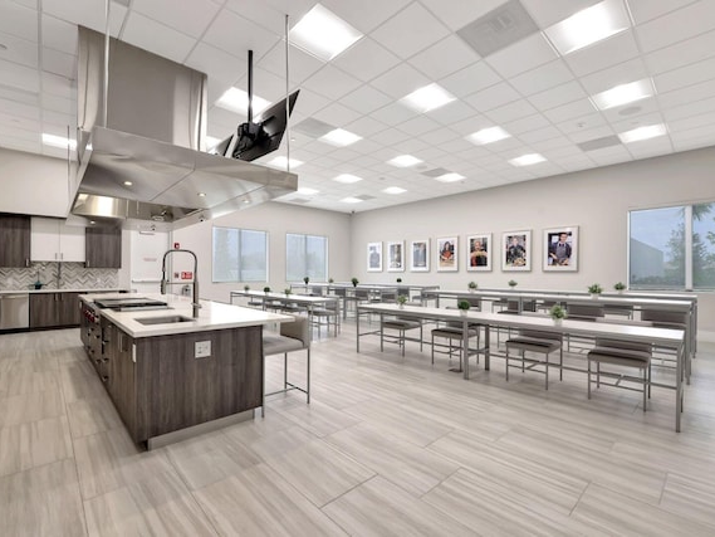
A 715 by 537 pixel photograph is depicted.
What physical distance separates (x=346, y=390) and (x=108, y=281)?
21.6ft

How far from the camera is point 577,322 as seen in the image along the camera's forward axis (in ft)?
12.3

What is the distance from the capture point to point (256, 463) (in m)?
2.21

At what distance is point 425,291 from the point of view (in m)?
8.40

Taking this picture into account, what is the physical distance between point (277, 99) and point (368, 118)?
138 centimetres

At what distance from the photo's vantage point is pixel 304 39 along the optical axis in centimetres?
336

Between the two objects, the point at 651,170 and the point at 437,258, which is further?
the point at 437,258

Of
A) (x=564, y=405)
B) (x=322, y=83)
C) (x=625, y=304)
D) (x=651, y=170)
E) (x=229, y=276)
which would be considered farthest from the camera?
(x=229, y=276)

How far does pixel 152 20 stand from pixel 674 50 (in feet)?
16.7

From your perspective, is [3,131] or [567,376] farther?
[3,131]

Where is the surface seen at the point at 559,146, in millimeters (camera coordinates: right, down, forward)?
(3664, -2213, 6375)

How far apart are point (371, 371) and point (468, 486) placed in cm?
234

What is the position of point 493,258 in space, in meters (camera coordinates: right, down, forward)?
(3.64, -0.27, 9.40)

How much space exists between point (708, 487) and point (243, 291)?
931 centimetres

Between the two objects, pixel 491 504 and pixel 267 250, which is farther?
pixel 267 250

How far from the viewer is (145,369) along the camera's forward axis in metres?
2.31

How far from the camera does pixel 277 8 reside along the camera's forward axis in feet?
9.60

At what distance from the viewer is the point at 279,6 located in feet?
9.55

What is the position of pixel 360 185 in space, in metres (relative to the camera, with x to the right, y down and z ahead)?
(0.06, -2.15, 8.95)

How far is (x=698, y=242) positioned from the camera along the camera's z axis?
6.71m

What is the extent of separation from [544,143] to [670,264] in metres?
3.66

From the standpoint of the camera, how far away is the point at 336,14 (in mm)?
3042

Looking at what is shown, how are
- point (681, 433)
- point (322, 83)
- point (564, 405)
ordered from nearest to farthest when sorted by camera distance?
point (681, 433)
point (564, 405)
point (322, 83)
